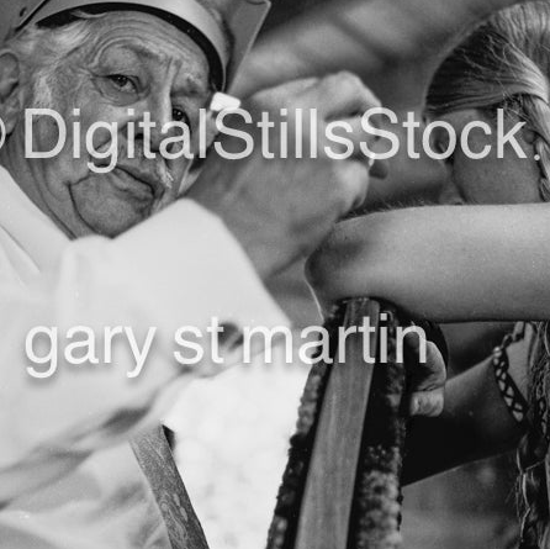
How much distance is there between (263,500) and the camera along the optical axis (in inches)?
40.1

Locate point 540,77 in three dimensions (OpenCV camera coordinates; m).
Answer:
(0.26, -0.19, 1.01)

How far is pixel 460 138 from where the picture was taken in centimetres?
105

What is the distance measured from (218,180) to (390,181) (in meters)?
0.64

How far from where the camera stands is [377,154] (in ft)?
2.49

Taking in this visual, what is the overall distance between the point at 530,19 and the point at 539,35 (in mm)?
24

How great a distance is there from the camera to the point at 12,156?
38.9 inches

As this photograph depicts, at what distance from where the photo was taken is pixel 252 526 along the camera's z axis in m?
1.00

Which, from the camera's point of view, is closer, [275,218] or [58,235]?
[275,218]

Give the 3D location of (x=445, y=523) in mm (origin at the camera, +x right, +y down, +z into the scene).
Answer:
(194, 283, 1185)

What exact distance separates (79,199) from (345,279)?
30 cm

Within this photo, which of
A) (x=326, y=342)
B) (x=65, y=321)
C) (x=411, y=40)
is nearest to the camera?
(x=65, y=321)

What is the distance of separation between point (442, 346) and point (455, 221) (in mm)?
118

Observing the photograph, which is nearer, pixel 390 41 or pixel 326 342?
pixel 326 342

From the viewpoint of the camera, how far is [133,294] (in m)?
0.64

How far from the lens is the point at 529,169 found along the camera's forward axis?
3.32 feet

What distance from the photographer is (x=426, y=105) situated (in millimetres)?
1090

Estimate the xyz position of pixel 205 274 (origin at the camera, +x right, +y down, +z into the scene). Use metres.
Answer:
(-0.04, 0.00, 0.67)

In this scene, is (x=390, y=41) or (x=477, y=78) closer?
(x=477, y=78)

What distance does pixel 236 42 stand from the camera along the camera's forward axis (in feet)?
3.69

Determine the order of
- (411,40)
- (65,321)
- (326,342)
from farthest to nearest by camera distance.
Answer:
(411,40)
(326,342)
(65,321)

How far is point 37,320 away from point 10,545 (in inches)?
8.1

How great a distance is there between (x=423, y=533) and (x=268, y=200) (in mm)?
605
